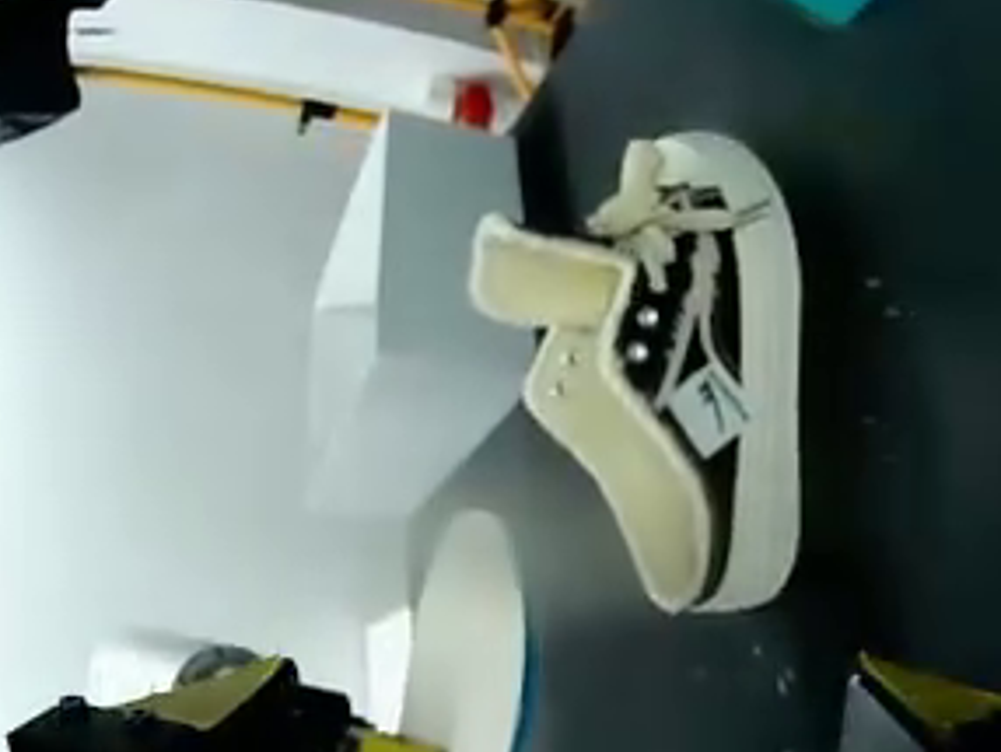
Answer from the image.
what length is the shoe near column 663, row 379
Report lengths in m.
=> 0.198
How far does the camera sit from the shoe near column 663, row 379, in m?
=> 0.328
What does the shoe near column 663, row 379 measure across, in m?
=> 0.134
